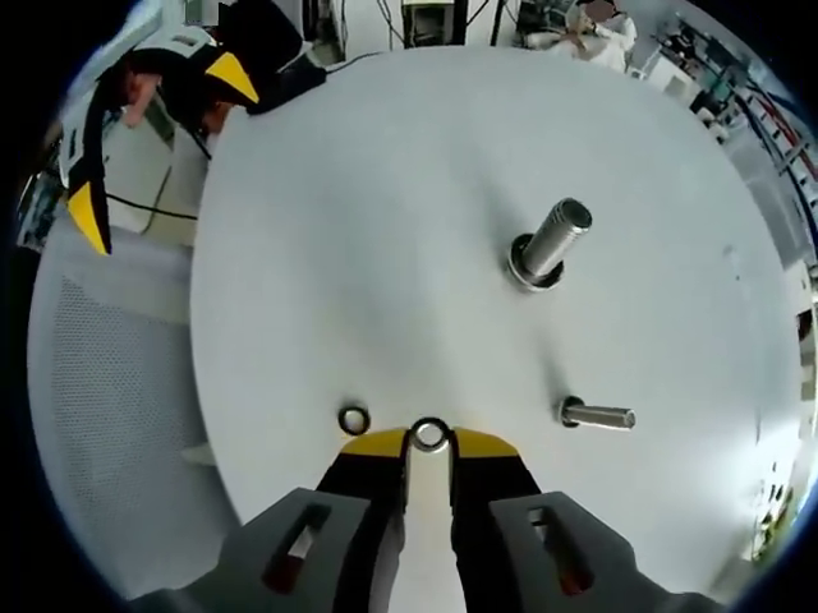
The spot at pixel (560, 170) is 0.0 centimeters above the table.
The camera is 15.1 centimeters above the table.
